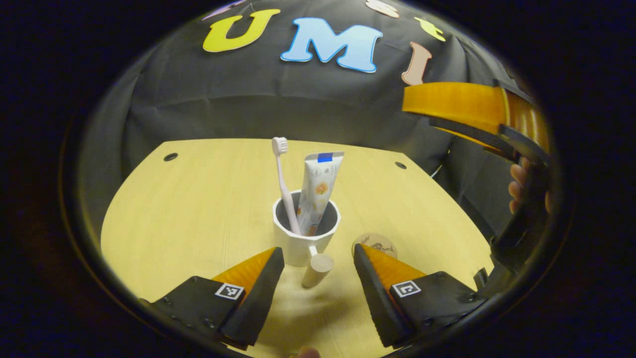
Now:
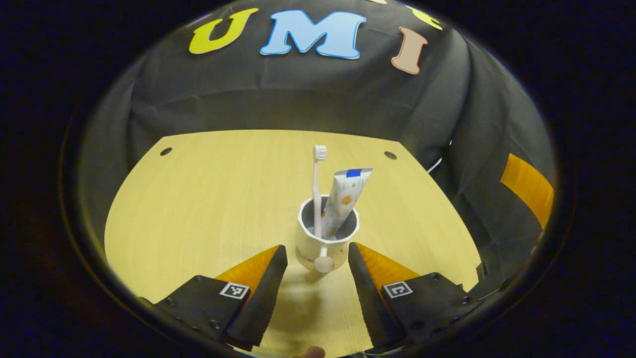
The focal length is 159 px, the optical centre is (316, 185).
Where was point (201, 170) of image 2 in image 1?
[215, 179]
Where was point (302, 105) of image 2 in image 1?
[319, 116]
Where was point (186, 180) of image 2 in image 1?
[196, 189]
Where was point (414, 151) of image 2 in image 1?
[418, 161]
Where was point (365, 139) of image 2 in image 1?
[375, 152]
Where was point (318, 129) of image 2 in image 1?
[333, 141]
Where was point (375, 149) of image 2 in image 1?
[386, 160]
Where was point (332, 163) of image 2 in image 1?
[356, 173]
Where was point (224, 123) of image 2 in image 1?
[234, 131]
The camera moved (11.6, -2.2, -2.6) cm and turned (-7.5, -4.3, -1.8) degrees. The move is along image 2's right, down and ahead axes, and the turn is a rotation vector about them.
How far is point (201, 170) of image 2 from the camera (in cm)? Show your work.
Same point in image 1: (215, 179)
Lens distortion: too large to triangulate
Depth ≈ 38.3 cm
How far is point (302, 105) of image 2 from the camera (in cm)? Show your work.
Same point in image 1: (319, 116)
Lens distortion: too large to triangulate
Depth ≈ 53.9 cm
